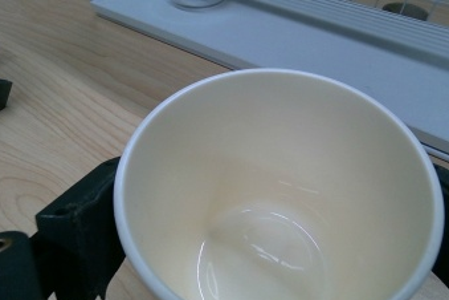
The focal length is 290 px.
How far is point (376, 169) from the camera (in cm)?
9.0
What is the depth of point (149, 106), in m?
0.22
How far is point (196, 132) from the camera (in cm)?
9.7
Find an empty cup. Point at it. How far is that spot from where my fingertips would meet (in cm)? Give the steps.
Where the fingertips would meet: at (266, 175), depth ≈ 11.2 cm
Empty cup: at (280, 165), depth ≈ 11.8 cm
Forward = object depth − fingertip depth = 11.8 − 11.2 = 0.6 cm
Right of the fingertips ≈ 0.6 cm
Down from the fingertips ≈ -0.4 cm
Distance = √(forward² + right² + down²) = √(0.6² + 0.6² + (-0.4)²) = 0.9 cm
